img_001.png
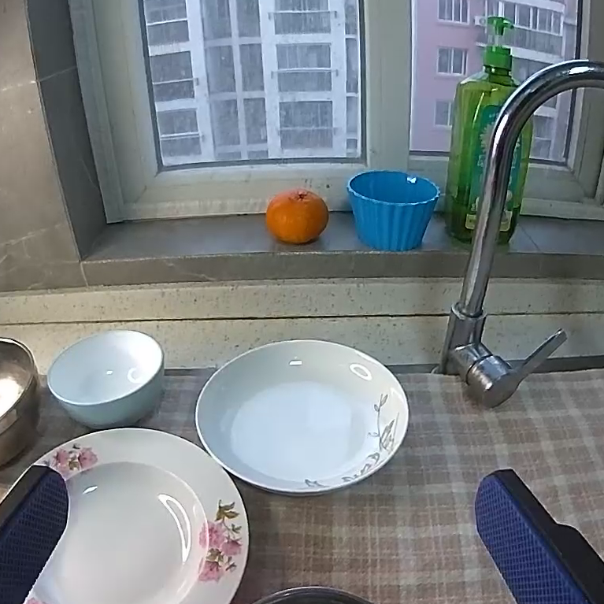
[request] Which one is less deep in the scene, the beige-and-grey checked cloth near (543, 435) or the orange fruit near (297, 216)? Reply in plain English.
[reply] Should be the beige-and-grey checked cloth.
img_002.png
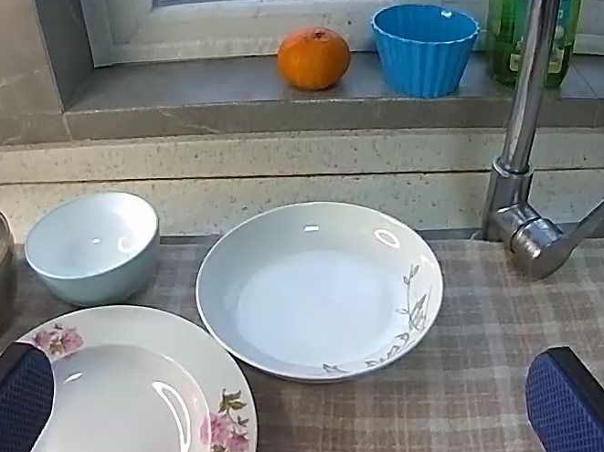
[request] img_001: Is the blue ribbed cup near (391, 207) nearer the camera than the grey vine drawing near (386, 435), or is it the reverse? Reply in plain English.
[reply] the grey vine drawing
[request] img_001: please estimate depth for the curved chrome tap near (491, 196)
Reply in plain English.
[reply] 35.8 cm, roughly.
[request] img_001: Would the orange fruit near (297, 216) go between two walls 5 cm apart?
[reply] no
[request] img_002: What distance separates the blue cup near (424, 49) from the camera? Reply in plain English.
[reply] Depth: 52.5 cm.
